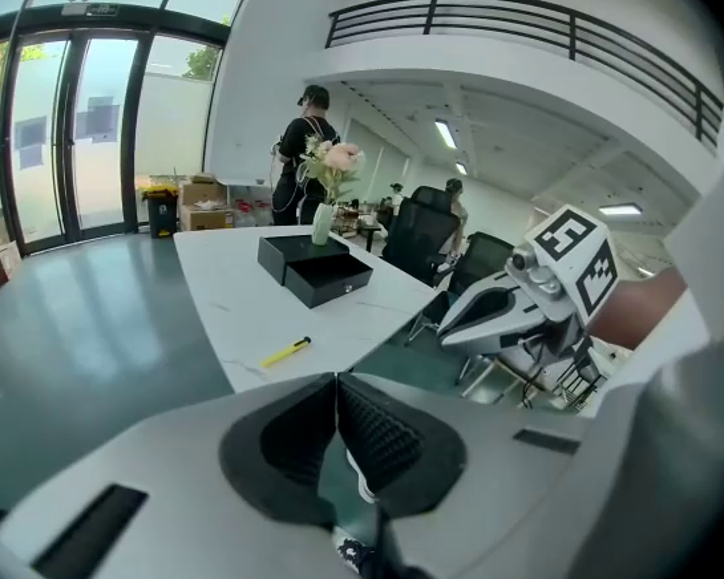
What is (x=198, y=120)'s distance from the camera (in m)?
1.53

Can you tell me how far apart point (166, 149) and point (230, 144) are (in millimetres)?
845

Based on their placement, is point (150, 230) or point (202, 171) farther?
point (202, 171)

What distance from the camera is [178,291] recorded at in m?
1.23

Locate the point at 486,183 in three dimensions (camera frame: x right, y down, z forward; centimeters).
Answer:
(321.1, -257.3, 432.1)

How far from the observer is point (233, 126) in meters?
1.78

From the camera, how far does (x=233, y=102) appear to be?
1.58 meters

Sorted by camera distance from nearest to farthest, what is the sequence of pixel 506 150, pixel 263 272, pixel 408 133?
pixel 263 272 → pixel 506 150 → pixel 408 133

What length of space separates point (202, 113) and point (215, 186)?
1.12m

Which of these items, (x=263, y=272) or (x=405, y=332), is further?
(x=405, y=332)

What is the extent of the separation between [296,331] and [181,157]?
3053mm

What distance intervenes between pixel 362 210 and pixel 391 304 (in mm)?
4786

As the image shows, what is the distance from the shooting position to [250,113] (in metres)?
1.83

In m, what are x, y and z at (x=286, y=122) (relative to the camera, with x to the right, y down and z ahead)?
(-1.068, -2.490, 2.276)

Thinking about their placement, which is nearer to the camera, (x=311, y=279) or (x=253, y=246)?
(x=311, y=279)

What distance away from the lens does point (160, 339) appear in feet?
2.85

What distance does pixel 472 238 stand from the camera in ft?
4.85

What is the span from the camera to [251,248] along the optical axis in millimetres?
599

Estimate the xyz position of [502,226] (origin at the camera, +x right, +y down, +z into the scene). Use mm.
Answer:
(3568, -1508, 4444)

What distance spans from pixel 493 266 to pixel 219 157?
323.6cm

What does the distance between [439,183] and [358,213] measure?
234.4 cm

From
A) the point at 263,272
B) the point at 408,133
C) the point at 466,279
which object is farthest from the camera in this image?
the point at 408,133

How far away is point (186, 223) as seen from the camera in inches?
60.98
